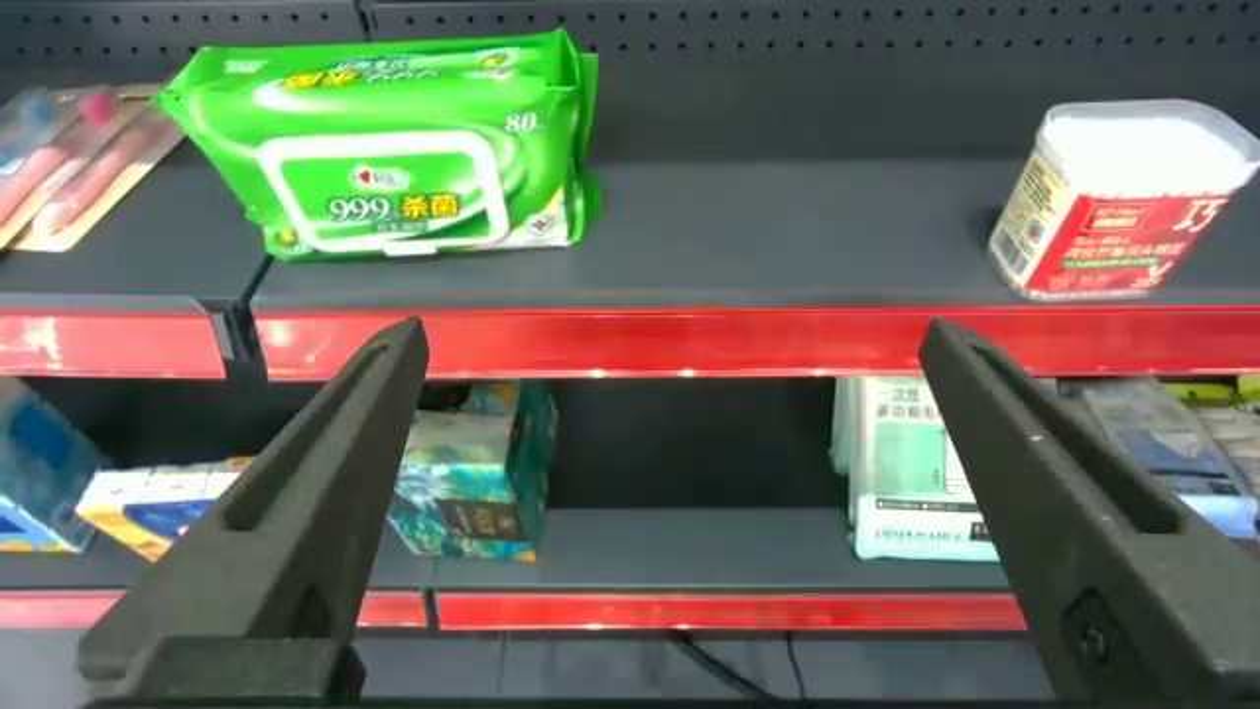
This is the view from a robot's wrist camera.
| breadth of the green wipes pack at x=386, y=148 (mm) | 108 |
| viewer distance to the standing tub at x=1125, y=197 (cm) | 29 |
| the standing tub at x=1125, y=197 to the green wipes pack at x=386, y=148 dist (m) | 0.34 |
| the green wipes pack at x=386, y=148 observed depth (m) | 0.31 |
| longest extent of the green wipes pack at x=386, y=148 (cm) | 19 |
